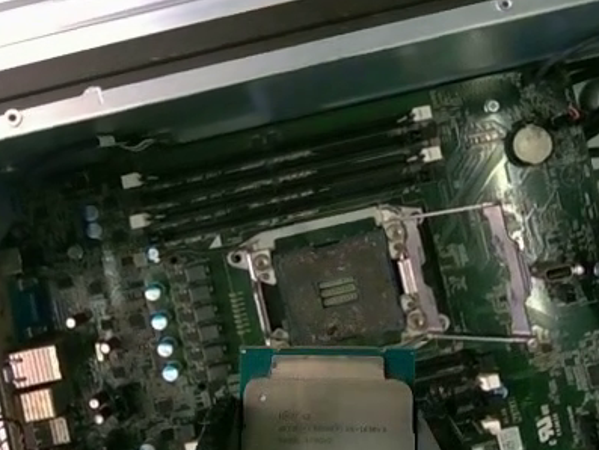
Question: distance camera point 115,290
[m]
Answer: 0.313

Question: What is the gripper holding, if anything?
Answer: A computer processor

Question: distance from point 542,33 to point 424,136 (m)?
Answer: 0.078

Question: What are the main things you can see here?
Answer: Motherboard, processor, open socket, memory slots, coin battery, metal case edge

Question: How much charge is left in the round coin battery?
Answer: I can't tell the battery's remaining charge from a photo.

